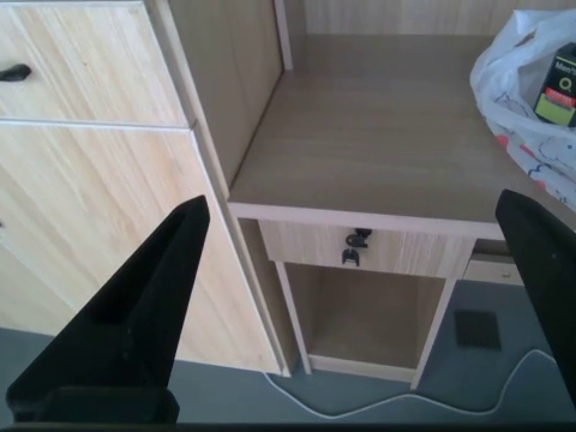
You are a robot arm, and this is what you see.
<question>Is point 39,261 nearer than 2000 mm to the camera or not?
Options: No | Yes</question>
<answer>Yes</answer>
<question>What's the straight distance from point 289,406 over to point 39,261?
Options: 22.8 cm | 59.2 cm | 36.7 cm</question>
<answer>59.2 cm</answer>
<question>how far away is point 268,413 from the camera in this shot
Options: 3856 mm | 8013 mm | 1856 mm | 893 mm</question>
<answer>893 mm</answer>
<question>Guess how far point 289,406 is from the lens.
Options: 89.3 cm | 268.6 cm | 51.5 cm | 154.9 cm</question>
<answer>89.3 cm</answer>
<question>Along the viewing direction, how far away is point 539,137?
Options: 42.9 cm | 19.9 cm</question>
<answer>42.9 cm</answer>
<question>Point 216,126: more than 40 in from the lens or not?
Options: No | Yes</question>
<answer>No</answer>
